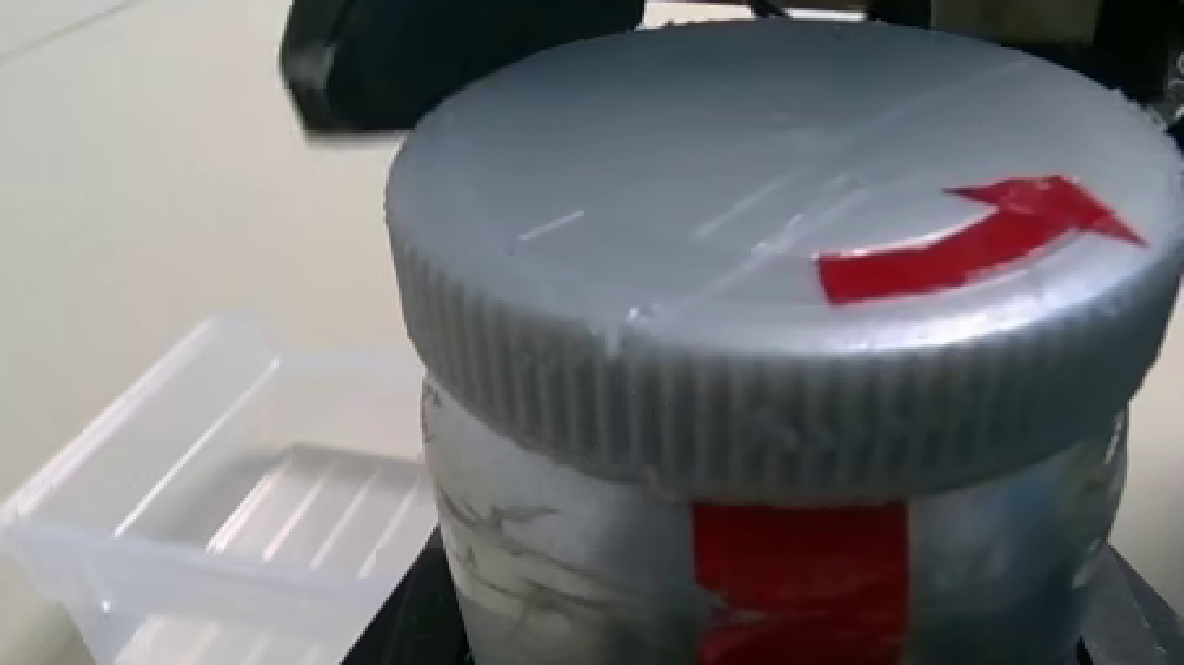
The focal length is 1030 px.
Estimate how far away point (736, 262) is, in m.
0.06
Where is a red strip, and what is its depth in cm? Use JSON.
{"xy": [799, 653], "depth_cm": 6.6}
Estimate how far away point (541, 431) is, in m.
0.06
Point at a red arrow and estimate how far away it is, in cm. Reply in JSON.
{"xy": [1041, 209], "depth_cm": 6.3}
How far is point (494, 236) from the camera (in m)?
0.06
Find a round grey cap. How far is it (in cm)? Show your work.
Pixel: (757, 262)
Endpoints: (397, 262), (1180, 262)
Size in pixels = 1180 - 397 = 783 px
Real size ≈ 4.7 cm
Depth = focal length · real size / size in pixels = 1030 · 4.7 / 783 = 6.2 cm
